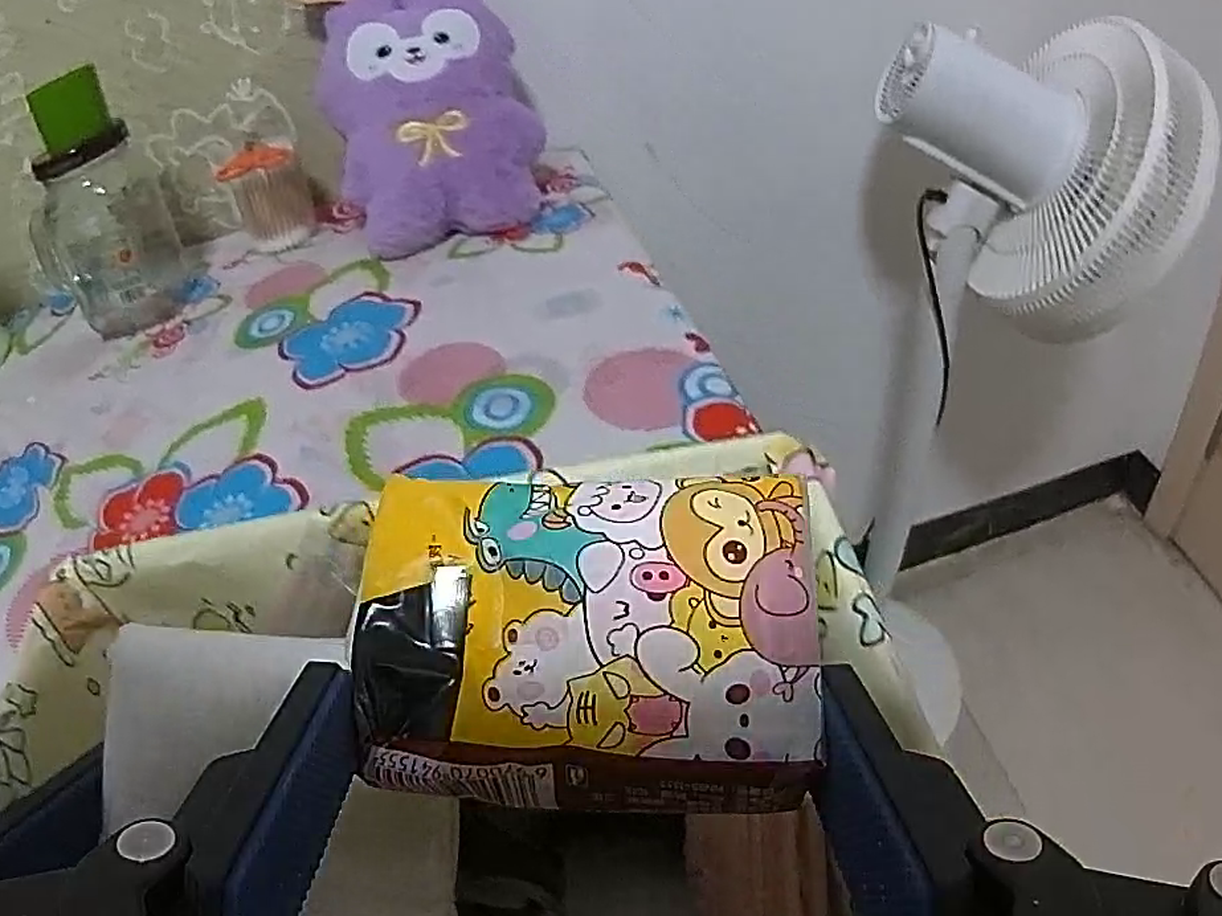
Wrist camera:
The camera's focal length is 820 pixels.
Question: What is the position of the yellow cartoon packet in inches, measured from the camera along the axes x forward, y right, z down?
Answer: 4.3, 0.1, 1.0

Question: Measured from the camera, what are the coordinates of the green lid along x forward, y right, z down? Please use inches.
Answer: 15.9, -12.7, -9.0

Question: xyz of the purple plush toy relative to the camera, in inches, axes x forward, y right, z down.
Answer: 18.6, -3.7, -8.9

